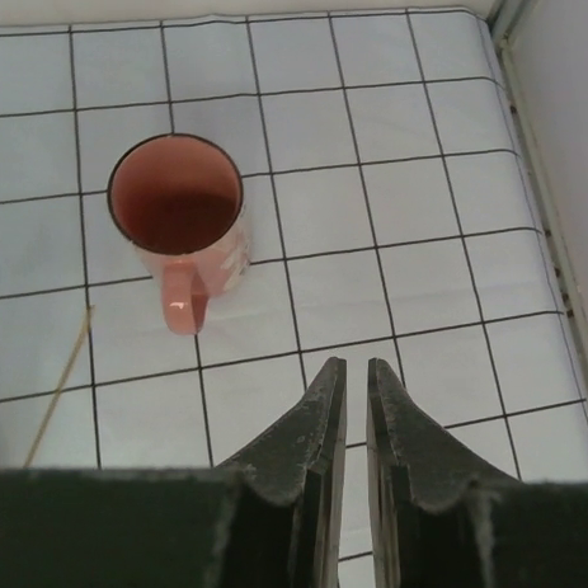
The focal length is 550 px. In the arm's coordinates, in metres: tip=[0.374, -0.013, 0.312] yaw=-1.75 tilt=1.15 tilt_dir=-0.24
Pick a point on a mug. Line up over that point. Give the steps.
Mug: at (177, 208)
Where the gripper would land: (307, 419)
Offset right in the picture ≈ -0.107 m
Offset up in the picture ≈ 0.157 m
Picture right, in the arm's axes = (cos(yaw), sin(yaw)) = (cos(-1.75), sin(-1.75)) = (-0.178, -0.984)
Picture up, in the arm's axes = (-sin(yaw), cos(yaw)) = (0.984, -0.178)
Move = offset right * picture right + offset up * picture up = -0.107 * (-0.178, -0.984) + 0.157 * (0.984, -0.178) = (0.174, 0.077) m
Goal = tip + move = (0.374, -0.013) + (0.174, 0.077) = (0.548, 0.064) m
Length of the move = sqrt(0.174^2 + 0.077^2) = 0.190 m
Lined up to begin with (within 0.02 m)? 0.190 >= 0.02, so no
